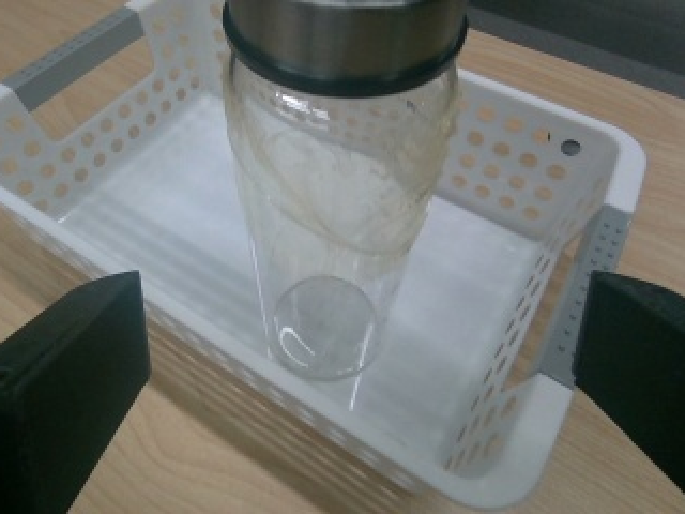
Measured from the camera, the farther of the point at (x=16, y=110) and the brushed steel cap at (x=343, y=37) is the point at (x=16, y=110).
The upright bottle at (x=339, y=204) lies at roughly 11.1 centimeters from the camera.
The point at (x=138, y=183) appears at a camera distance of 27.2 centimeters.
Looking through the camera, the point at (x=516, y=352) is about 19.2 centimeters away.
